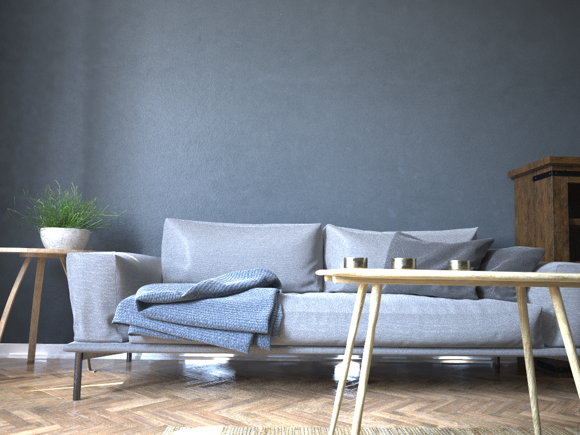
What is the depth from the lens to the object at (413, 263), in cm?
147.4
